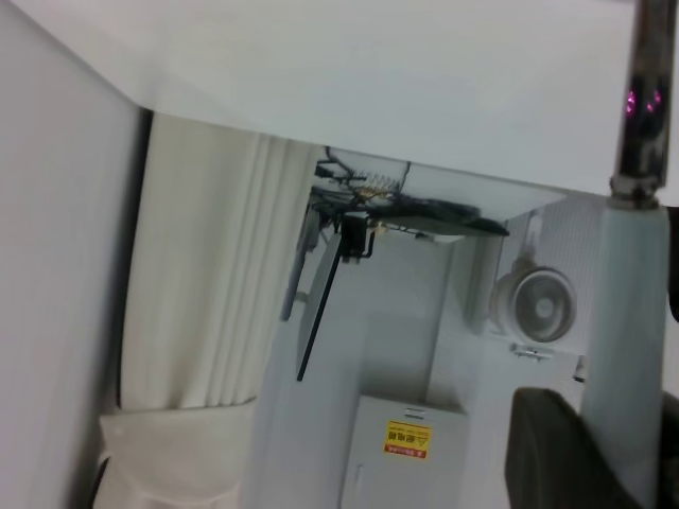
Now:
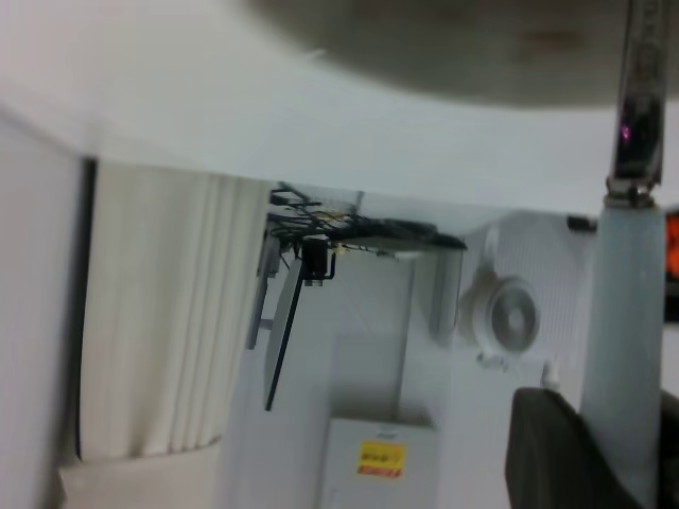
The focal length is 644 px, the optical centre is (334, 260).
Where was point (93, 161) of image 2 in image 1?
[147, 117]
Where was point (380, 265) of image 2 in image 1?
[417, 248]
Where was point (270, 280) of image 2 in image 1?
[307, 254]
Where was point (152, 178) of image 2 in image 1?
[203, 137]
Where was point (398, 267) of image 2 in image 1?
[435, 251]
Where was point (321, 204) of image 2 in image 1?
[366, 179]
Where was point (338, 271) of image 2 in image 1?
[376, 252]
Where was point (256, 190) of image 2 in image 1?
[304, 154]
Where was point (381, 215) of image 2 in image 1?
[424, 195]
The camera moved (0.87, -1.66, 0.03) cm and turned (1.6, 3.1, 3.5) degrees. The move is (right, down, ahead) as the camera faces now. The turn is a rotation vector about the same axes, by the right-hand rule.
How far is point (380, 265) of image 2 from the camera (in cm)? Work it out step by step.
Match in image 1: (417, 248)
Lens distortion: small
With the camera's turn undone = (417, 248) rotated by (-1.6, -3.1, -3.5) degrees = (381, 262)
Shift in y = 262 - 265 = -3 px, too small to triangulate
Estimated depth: about 251.7 cm
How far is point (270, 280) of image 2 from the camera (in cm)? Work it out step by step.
Match in image 1: (307, 254)
Lens distortion: small
With the camera's turn undone = (307, 254) rotated by (-1.6, -3.1, -3.5) degrees = (272, 275)
Shift in y = 275 - 280 = -5 px, too small to triangulate
Estimated depth: about 193.4 cm
